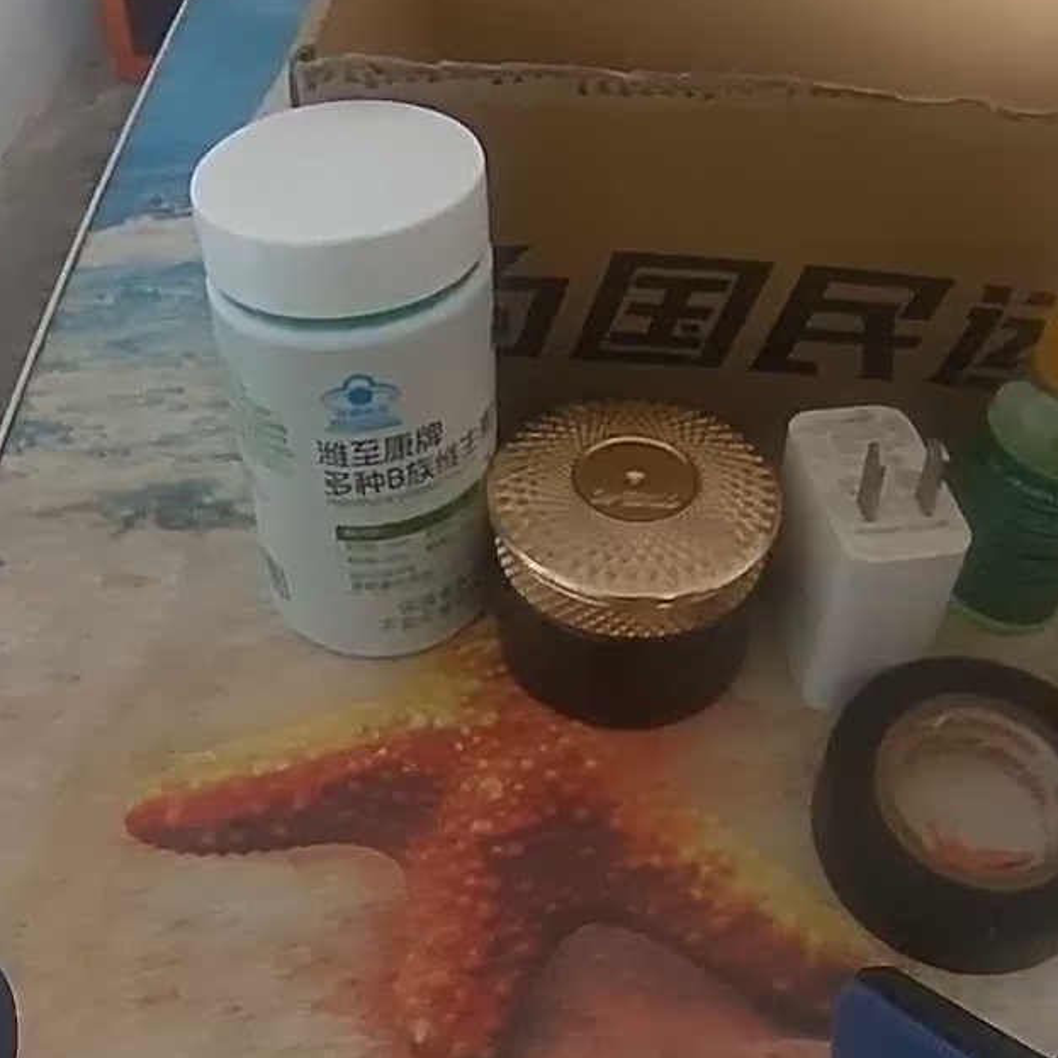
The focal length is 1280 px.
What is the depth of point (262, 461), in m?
0.228
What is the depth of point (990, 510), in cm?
23.9
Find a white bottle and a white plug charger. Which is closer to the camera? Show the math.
White bottle: at (348, 272), depth: about 19.1 cm
White plug charger: at (877, 532), depth: about 21.9 cm
Compare the depths: 19.1 < 21.9
Answer: white bottle
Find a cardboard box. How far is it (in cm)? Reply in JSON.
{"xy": [810, 111], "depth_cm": 20.4}
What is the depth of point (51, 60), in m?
1.344
